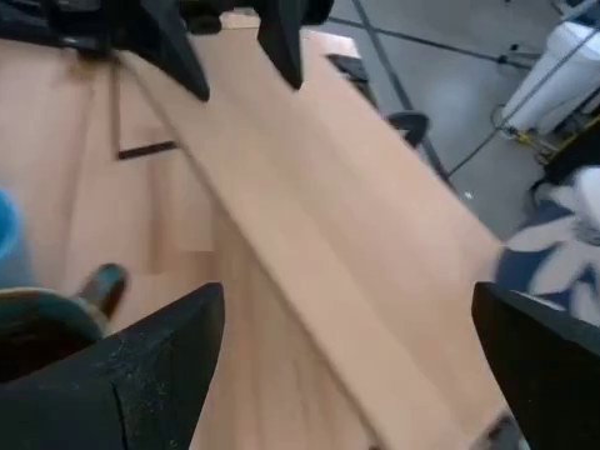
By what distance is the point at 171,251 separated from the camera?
0.408 metres

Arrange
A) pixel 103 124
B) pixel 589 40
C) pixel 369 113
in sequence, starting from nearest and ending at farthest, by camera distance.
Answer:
pixel 369 113 → pixel 103 124 → pixel 589 40

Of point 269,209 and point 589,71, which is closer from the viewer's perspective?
point 269,209

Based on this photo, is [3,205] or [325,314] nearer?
[325,314]

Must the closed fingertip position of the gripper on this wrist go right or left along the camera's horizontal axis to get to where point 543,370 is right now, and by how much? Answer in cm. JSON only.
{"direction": "right", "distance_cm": 3.3}

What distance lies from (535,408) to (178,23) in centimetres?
22.9

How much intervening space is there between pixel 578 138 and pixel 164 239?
90.16 inches

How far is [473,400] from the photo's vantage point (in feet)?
0.804

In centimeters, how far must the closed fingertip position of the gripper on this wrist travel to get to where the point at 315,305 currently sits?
14.8

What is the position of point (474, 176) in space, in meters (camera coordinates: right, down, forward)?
(0.910, -0.250, 2.075)

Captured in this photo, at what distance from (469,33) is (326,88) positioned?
3419mm

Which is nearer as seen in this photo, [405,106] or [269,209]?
[269,209]

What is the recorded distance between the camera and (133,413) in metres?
0.063

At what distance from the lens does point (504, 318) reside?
0.090 meters

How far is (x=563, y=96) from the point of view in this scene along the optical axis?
2.273 meters

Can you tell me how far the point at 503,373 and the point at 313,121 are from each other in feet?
0.978

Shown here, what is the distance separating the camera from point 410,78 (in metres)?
2.486

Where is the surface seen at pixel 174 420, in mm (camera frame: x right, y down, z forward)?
(-24, 37, 77)

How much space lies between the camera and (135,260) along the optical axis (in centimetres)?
39.1

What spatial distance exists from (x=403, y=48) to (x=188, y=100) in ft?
8.953

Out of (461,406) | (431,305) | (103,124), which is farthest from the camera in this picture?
(103,124)

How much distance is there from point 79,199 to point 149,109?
161 mm

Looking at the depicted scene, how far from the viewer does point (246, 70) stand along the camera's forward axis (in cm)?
37.4

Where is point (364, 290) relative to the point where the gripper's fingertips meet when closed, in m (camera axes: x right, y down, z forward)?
(0.029, 0.025, 0.162)

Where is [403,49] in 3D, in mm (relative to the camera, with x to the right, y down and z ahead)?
(694, -1178, 2688)

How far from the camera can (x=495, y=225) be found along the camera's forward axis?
1874mm

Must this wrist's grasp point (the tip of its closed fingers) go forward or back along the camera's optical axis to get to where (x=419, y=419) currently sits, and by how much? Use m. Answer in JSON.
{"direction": "forward", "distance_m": 0.120}
